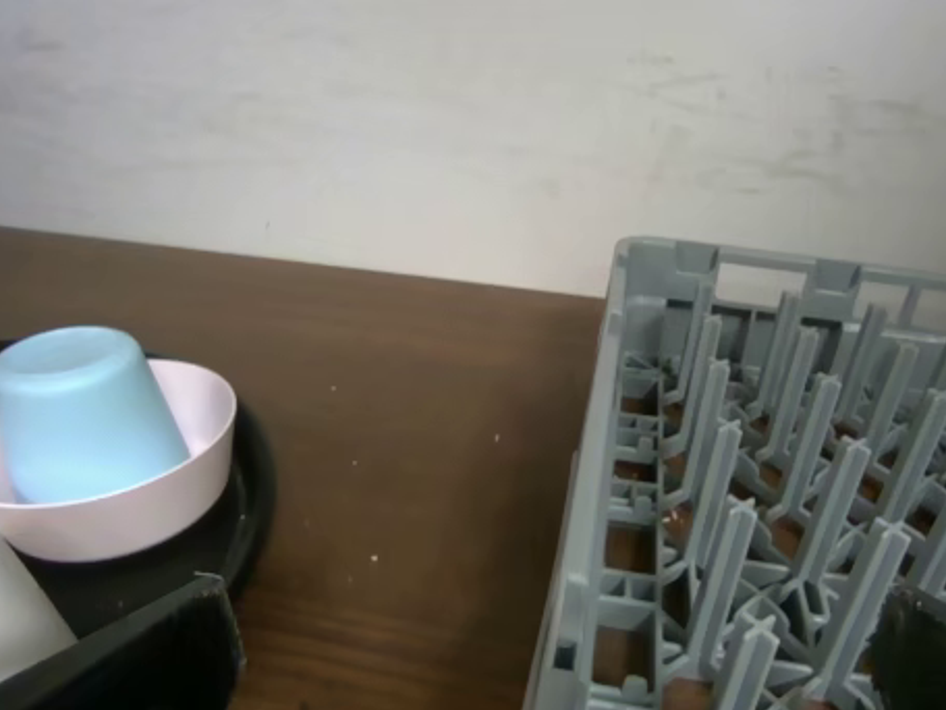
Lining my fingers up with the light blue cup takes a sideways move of 19.8cm to the left.
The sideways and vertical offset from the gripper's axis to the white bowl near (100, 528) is 19.1cm to the left and 10.5cm down.
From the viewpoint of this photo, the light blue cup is 28.2cm away.
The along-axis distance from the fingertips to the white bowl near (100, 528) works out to 15.3cm.
